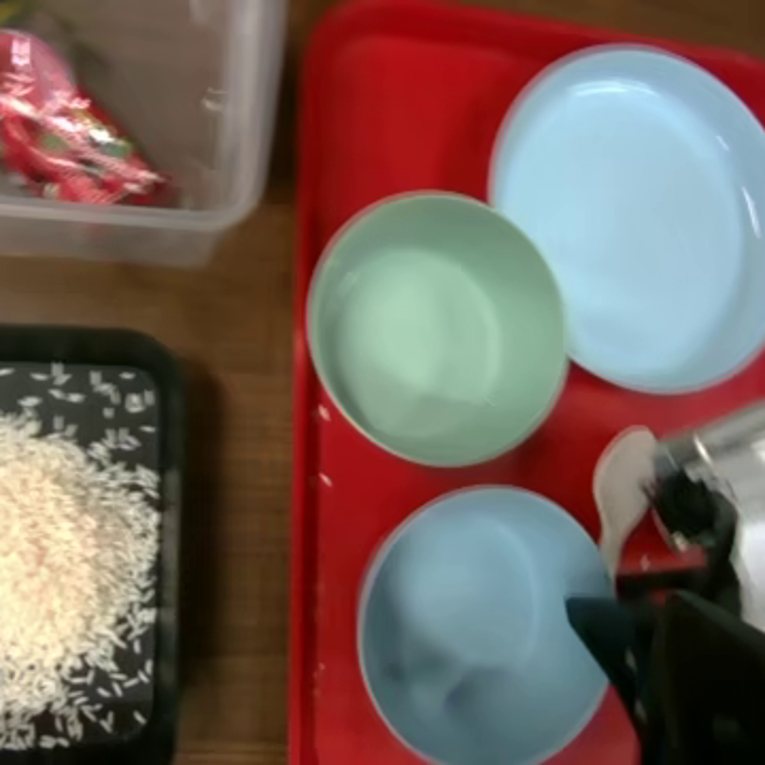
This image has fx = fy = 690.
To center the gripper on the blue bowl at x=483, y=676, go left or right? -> Right.
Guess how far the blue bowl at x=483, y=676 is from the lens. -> 32.8 cm.
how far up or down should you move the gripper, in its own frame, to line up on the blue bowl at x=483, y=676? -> Down by 19.8 cm.
